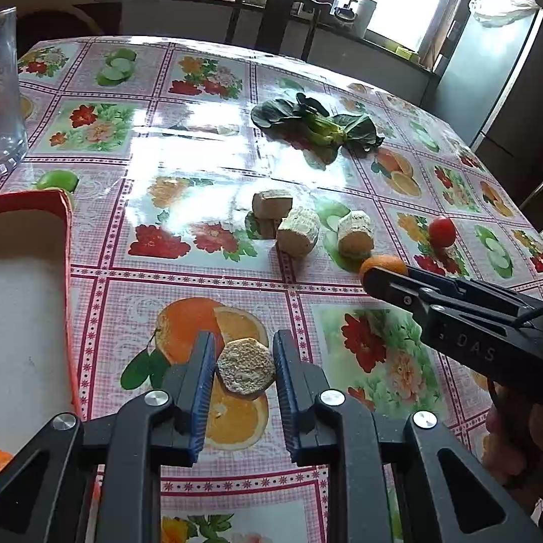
> Which side of the pale chunk at 298,232 is the red tomato at 440,230 on in the image, left or right?
Right
> Destination is the red tomato at 440,230. Moving the round chunk at 245,363 there: closer to the camera or farther from the camera?
Farther
> Does the pale chunk at 298,232 measure more than 6 centimetres in width? Yes or no?
No
> In comparison with the round chunk at 245,363, is the red tomato at 440,230 positioned left or right in the photo?
Right
> Camera-relative depth: does the pale chunk at 298,232 move closer or farther to get to the round chunk at 245,363?
Closer
> In the image, should the red tomato at 440,230 move up or down to reach the round chunk at 245,363?
Down
> In this photo, would you say the round chunk at 245,363 is down or up from the pale chunk at 298,232?
Down
